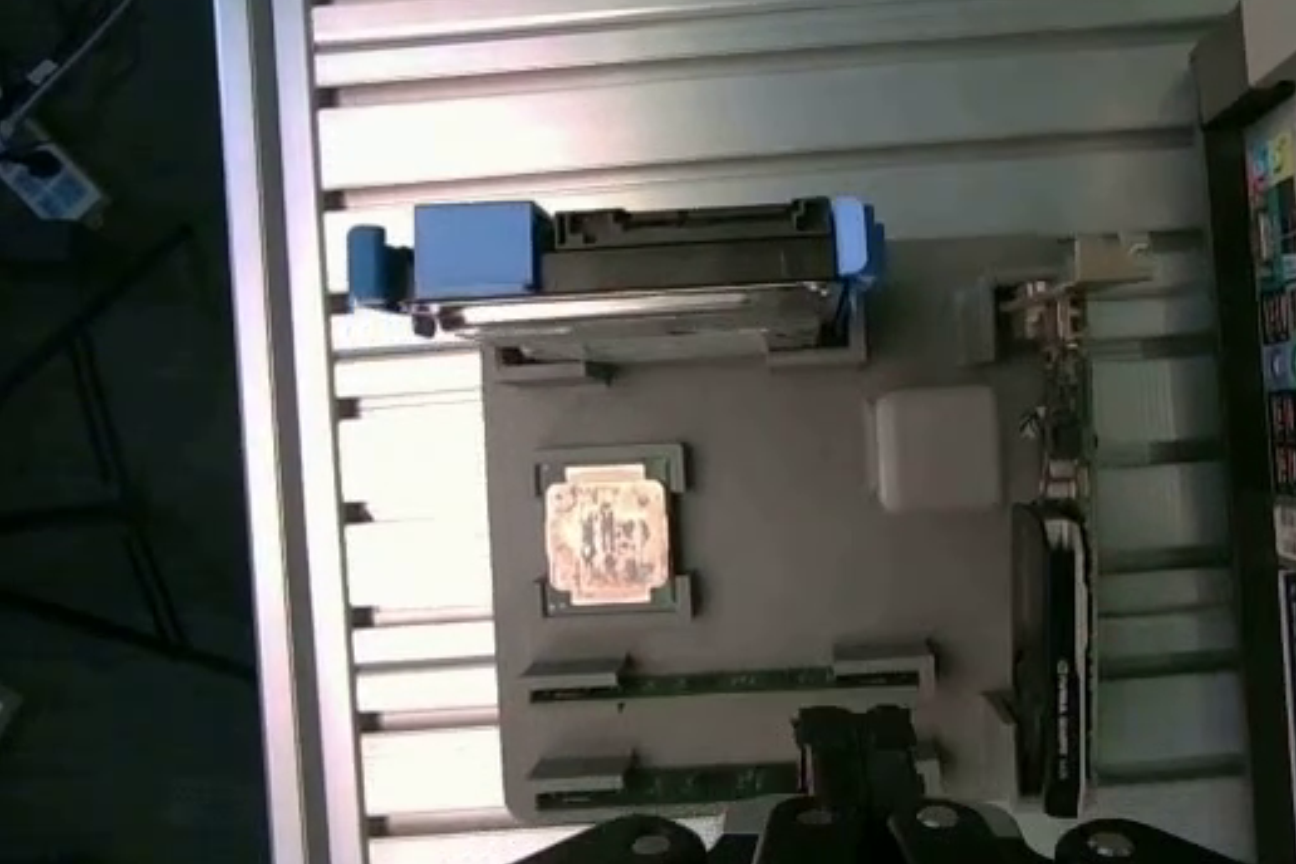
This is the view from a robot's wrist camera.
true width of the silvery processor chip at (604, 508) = 4.4 cm
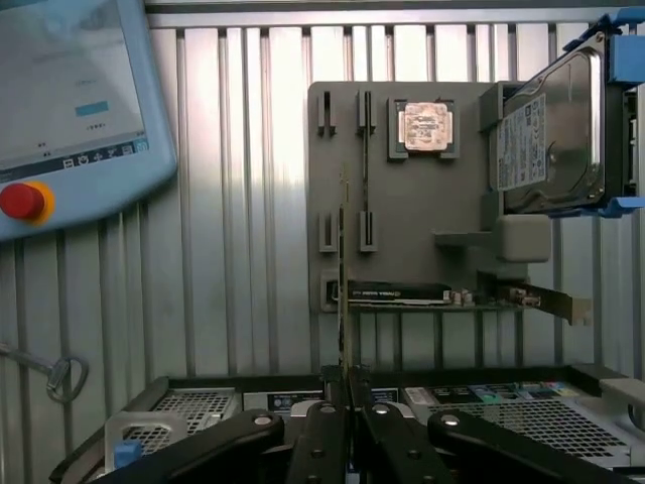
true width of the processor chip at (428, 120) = 4.4 cm
